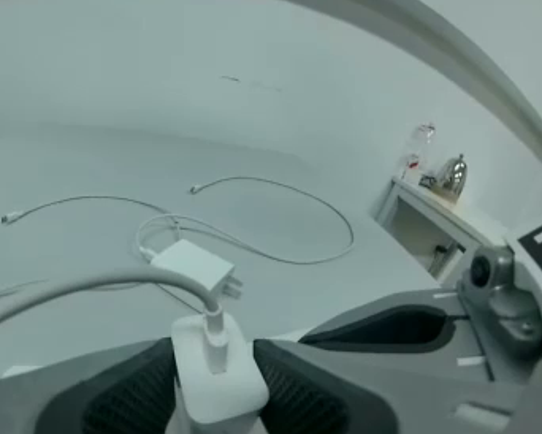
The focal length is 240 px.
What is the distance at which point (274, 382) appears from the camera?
3.21 inches

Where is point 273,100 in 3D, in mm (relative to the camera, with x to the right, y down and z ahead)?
(22, -465, 923)

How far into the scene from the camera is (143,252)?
22.1cm

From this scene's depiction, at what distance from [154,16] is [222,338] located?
1061mm

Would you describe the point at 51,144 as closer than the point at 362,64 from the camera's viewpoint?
Yes

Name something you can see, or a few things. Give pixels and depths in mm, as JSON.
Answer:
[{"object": "charger", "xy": [216, 374], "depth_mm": 83}]

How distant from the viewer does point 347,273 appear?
1.065 feet

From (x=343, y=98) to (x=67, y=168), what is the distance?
101.8cm

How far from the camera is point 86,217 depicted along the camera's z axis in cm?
25.8

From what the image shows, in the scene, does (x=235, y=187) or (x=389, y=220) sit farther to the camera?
(x=389, y=220)

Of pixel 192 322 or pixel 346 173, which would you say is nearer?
pixel 192 322

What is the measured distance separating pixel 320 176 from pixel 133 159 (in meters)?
0.546

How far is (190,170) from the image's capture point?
20.20 inches

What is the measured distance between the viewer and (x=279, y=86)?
35.52 inches

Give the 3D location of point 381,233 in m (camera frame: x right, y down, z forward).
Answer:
(0.227, 0.032, 0.490)

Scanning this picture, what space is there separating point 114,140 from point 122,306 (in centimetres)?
63.7

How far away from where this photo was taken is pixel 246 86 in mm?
876

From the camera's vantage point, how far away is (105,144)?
1.793 ft
